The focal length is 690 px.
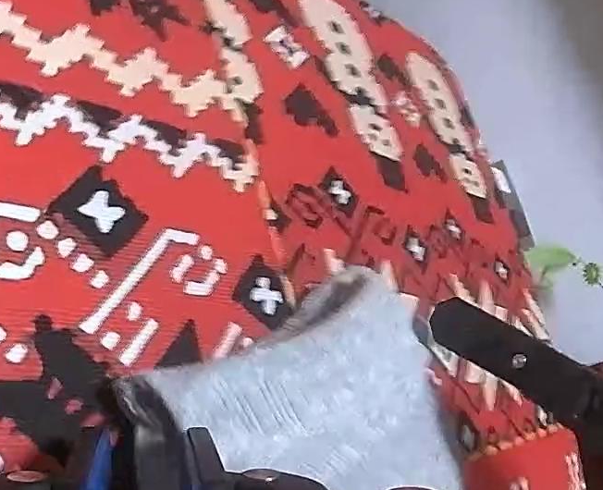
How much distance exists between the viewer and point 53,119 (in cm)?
21.5

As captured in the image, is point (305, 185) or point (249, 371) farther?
point (305, 185)

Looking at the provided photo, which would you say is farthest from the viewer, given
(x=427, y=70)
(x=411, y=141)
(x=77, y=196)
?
(x=427, y=70)

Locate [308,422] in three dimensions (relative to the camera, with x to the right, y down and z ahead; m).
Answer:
(0.003, 0.051, 0.195)

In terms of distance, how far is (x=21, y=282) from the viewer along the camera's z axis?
181mm

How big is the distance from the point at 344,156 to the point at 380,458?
18.6cm

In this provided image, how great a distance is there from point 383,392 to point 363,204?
14.7 cm

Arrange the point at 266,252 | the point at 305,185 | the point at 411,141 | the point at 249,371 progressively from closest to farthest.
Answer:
1. the point at 249,371
2. the point at 266,252
3. the point at 305,185
4. the point at 411,141

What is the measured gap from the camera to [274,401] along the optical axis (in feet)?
0.617

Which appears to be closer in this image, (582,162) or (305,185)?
(305,185)

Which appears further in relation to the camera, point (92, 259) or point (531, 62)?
point (531, 62)

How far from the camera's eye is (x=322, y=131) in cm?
35.5

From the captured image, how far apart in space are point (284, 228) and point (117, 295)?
0.100m

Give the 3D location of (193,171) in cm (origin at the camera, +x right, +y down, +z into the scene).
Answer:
(-4.1, -2.8, 26.0)

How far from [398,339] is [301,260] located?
0.214ft

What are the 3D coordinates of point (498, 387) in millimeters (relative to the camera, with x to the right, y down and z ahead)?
(122, 84, 403)

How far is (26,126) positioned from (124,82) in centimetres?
5.5

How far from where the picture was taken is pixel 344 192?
0.344m

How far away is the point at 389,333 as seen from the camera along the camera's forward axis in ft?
0.785

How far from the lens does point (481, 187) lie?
52.1 centimetres

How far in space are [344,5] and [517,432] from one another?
0.995ft

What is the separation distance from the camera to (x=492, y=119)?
1.259 m

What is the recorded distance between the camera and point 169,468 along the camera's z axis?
0.164 meters
